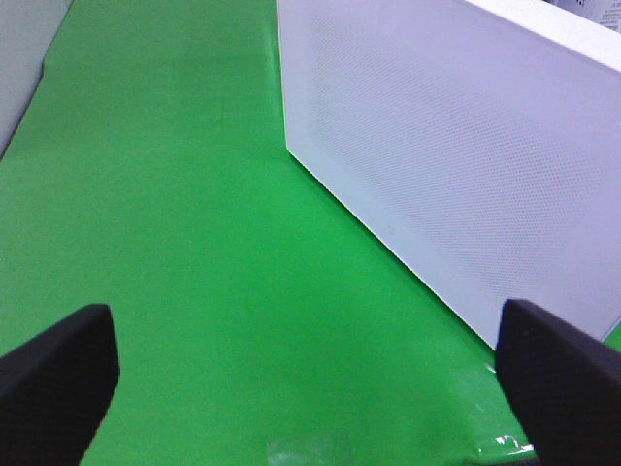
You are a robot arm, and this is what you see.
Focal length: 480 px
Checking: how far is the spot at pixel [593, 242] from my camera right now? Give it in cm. around 24.7 cm
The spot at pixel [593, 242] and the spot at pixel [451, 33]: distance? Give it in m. around 0.131 m
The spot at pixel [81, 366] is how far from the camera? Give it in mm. around 103 mm
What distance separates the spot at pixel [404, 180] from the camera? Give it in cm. around 36.5 cm
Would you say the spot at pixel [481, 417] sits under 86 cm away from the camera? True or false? true
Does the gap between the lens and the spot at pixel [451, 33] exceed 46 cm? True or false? false
